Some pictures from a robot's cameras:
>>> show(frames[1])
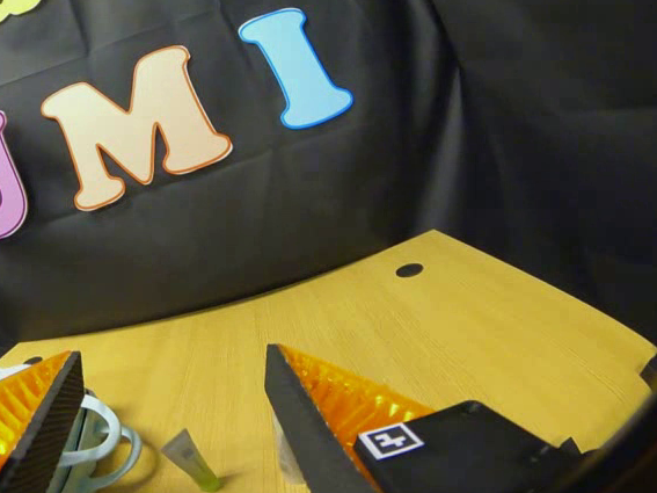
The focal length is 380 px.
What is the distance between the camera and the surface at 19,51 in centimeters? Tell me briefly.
About 51.4 centimetres from the camera.

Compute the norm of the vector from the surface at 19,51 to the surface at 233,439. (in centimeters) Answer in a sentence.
That's roughly 98.3 centimetres.

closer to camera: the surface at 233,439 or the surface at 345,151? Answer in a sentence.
Pretty sure it's the surface at 233,439.

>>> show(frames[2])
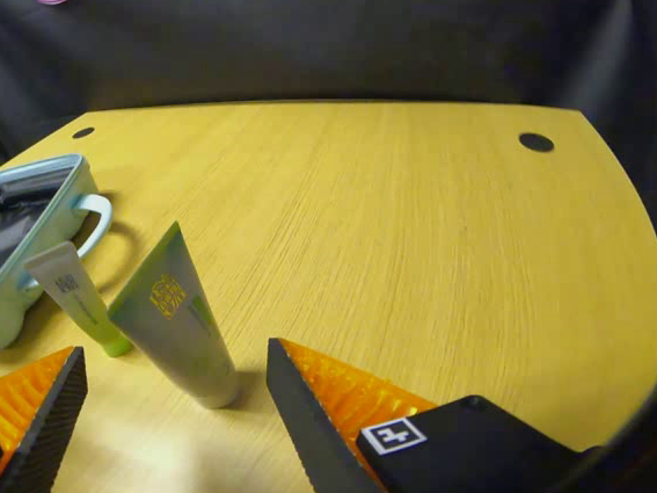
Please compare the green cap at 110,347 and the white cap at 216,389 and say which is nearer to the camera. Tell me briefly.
Should be the white cap.

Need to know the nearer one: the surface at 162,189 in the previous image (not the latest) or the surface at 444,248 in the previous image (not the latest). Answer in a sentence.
That would be the surface at 162,189 in the previous image (not the latest).

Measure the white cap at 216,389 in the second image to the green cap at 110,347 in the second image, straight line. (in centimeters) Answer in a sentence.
I get 11.6 centimetres.

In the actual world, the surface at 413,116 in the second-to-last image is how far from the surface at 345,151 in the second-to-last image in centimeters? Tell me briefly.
Around 20.6 centimetres, point to point.

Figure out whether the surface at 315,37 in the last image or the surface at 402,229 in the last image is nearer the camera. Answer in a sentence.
That would be the surface at 402,229 in the last image.

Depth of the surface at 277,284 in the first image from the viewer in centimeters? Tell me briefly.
Maybe 83.7 centimetres.

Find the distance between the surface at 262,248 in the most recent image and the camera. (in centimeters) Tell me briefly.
36.4 centimetres, roughly.

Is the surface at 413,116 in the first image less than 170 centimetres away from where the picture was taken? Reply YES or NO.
YES

